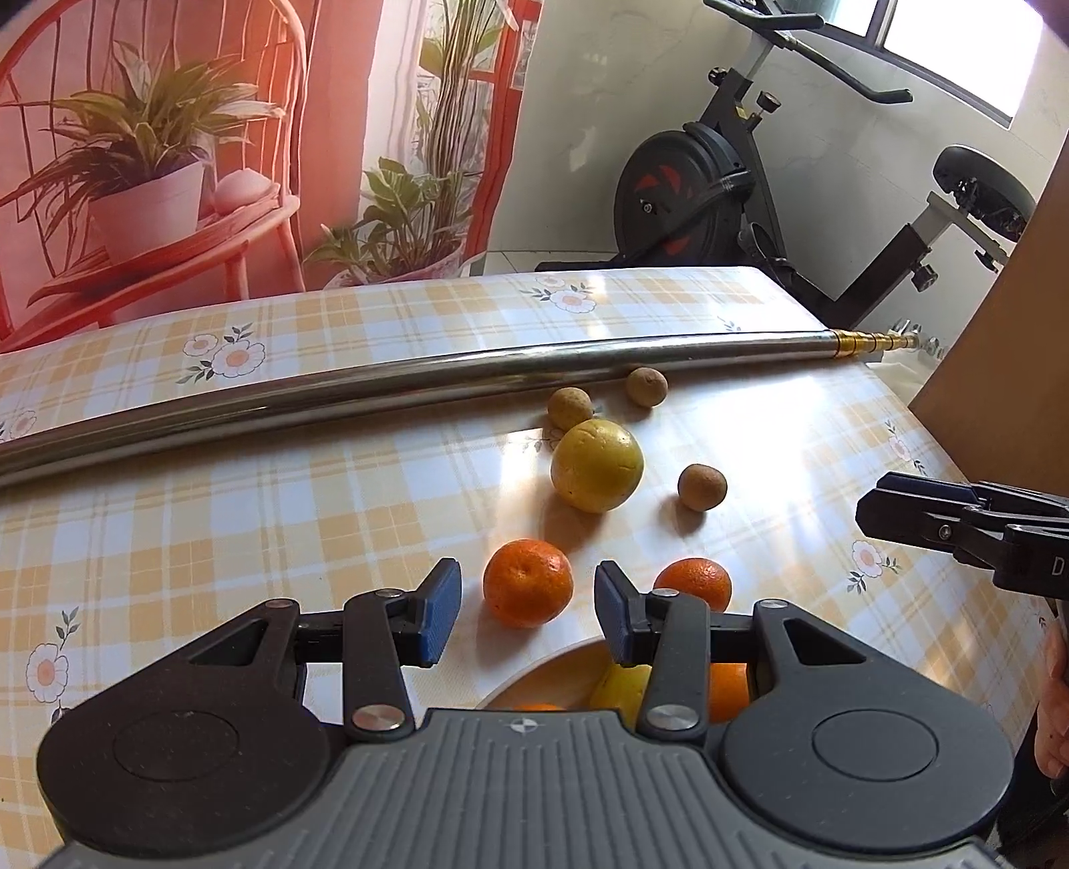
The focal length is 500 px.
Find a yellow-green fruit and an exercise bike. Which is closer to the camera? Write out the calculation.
Yellow-green fruit: at (595, 472), depth: about 23.6 cm
Exercise bike: at (692, 191), depth: about 103.4 cm
Compare the depths: 23.6 < 103.4
Answer: yellow-green fruit
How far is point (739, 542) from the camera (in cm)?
26.6
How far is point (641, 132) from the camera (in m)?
1.239
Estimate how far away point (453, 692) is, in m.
0.186
